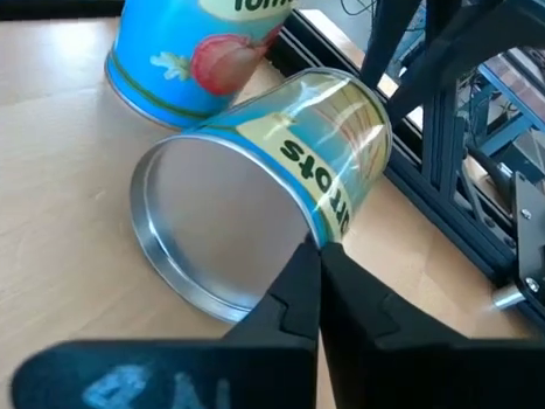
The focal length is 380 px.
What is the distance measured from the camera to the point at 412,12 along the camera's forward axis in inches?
5.74

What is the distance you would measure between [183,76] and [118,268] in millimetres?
81

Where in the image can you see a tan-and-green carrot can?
(259, 180)

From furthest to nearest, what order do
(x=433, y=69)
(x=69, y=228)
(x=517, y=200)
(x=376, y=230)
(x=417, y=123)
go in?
(x=517, y=200) > (x=417, y=123) > (x=376, y=230) > (x=433, y=69) > (x=69, y=228)

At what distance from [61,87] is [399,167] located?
0.212m

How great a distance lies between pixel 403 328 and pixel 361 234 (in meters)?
0.157

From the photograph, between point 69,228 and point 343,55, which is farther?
point 343,55

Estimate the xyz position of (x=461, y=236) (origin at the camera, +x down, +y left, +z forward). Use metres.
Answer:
(0.023, -0.136, 0.267)

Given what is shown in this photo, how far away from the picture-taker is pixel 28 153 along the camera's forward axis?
0.138 m

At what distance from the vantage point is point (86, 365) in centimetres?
3.4

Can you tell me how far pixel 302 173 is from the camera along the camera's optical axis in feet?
0.348

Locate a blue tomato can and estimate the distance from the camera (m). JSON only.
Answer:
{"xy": [202, 53], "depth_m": 0.150}

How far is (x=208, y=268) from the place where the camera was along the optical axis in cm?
13.6

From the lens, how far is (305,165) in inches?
4.27

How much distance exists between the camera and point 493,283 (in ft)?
0.868

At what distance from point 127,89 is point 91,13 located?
0.081m

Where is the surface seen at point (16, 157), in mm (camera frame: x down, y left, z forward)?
(-17, 90, 135)

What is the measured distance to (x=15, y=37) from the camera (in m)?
0.168

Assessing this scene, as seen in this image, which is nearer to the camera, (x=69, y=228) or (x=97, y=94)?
(x=69, y=228)
